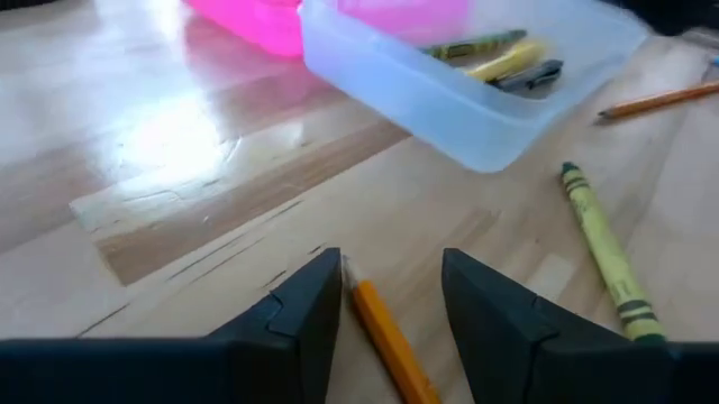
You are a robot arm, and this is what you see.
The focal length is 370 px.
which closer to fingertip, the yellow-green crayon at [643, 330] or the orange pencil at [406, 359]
orange pencil
